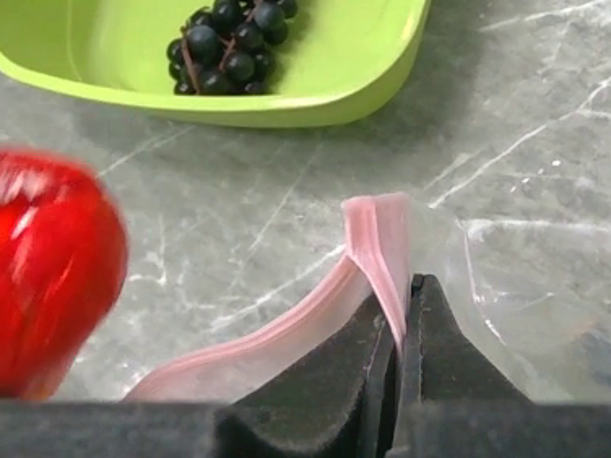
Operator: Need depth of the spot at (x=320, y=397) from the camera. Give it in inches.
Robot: 3.3 inches
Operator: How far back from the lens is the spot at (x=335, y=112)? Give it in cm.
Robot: 38.8 centimetres
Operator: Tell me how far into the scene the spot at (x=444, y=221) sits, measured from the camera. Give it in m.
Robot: 0.405 metres
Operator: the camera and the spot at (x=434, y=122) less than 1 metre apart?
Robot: yes
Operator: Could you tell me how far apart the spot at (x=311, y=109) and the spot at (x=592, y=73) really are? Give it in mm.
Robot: 173 millimetres
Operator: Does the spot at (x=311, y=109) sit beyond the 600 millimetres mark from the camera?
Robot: no
